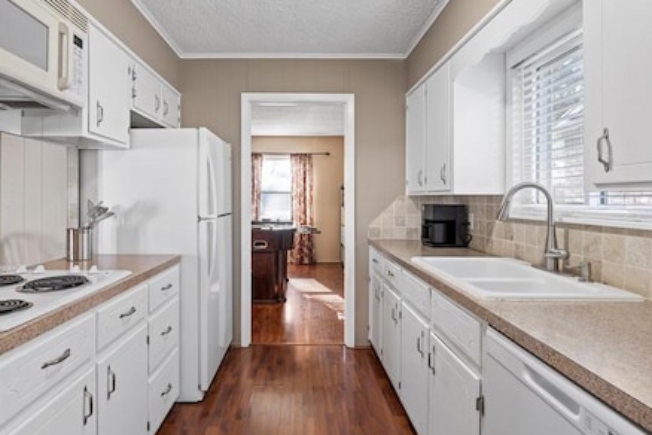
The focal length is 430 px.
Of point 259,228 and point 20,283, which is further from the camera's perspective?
point 259,228

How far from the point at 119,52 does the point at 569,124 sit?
2.31m

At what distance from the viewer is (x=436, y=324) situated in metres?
1.88

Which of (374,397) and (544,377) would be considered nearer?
(544,377)

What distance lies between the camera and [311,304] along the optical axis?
5116 mm

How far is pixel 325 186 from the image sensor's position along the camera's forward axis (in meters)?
8.18

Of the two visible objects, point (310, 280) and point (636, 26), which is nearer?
point (636, 26)

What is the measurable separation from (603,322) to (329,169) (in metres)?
7.10

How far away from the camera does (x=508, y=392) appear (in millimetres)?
1278

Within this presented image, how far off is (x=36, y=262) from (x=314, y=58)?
98.8 inches

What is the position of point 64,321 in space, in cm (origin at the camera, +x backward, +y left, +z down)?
(-130, 81, 32)

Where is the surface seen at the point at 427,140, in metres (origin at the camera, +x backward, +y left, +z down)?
(-2.94, -0.68, -0.52)

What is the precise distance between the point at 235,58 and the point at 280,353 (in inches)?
95.9

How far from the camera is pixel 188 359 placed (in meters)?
2.63

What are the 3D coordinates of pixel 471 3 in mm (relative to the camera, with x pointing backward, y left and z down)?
(-2267, -757, -1127)

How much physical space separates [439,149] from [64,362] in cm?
223

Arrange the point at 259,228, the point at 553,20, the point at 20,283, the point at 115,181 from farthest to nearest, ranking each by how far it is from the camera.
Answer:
the point at 259,228 → the point at 115,181 → the point at 553,20 → the point at 20,283

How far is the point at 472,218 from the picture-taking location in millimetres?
2983

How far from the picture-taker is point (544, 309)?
135 centimetres

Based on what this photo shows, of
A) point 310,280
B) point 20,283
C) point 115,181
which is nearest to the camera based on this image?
point 20,283

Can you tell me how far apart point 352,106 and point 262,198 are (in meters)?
4.78

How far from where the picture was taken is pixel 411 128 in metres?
3.35

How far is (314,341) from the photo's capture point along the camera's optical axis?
3793 mm
